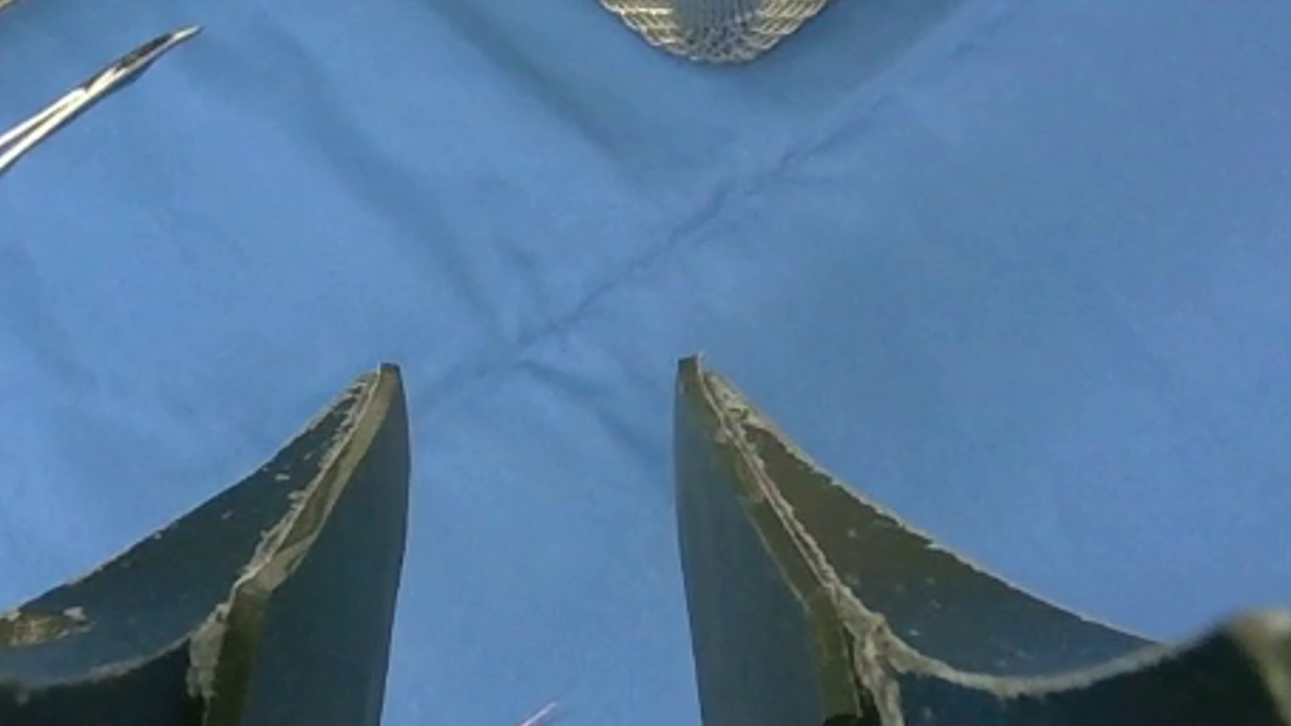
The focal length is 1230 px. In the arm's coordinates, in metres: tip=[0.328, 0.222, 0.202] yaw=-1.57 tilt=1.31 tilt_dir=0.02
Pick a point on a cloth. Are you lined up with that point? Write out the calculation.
Cloth: at (1204, 239)
Where the gripper would land if lowered vertically: (601, 615)
Offset right in the image ≈ 0.169 m
Offset up in the image ≈ 0.099 m
Image right, in the arm's axes = (cos(yaw), sin(yaw)) = (cos(-1.57), sin(-1.57)) = (0.001, -1.000)
Image up, in the arm's axes = (-sin(yaw), cos(yaw)) = (1.000, 0.001)
Move = offset right × image right + offset up × image up = 0.169 × (0.001, -1.000) + 0.099 × (1.000, 0.001) = (0.099, -0.169) m
Target = tip + move = (0.328, 0.222) + (0.099, -0.169) = (0.427, 0.053) m
Length of the move = √(0.099² + (-0.169)²) = 0.196 m
Lined up (within 0.02 m)? 0.196 ≥ 0.02, so no
